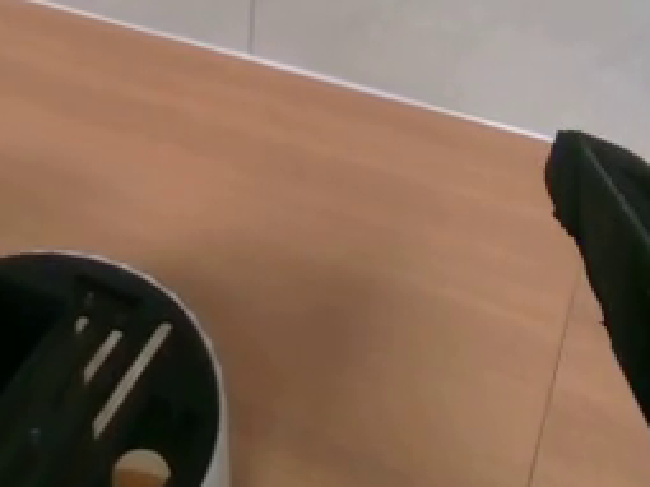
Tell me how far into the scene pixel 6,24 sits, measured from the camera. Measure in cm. 81.3 centimetres
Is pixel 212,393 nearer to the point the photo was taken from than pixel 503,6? Yes
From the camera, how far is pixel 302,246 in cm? 64.5 centimetres
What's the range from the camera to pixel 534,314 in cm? 61.7 centimetres
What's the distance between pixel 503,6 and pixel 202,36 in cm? 28.0 centimetres
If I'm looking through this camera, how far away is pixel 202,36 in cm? 77.5 centimetres
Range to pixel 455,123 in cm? 72.9 centimetres
